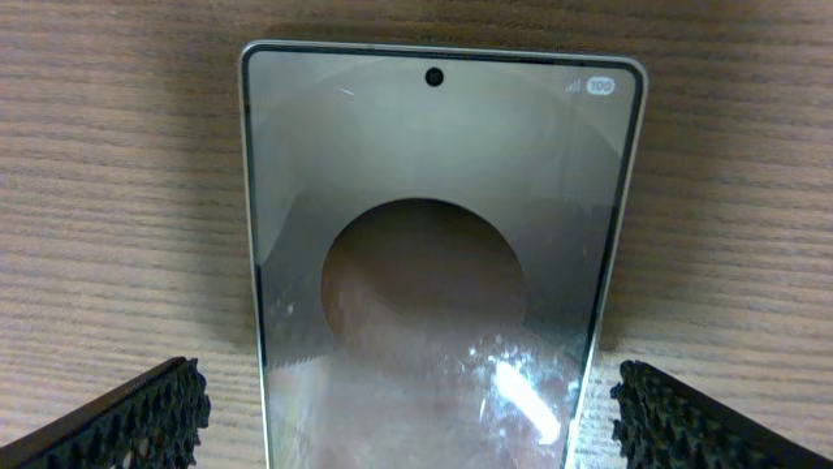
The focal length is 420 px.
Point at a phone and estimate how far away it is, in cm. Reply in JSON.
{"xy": [437, 156], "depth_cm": 8.7}
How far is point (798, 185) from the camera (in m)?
0.09
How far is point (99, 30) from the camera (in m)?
0.09
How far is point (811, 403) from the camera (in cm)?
10.4
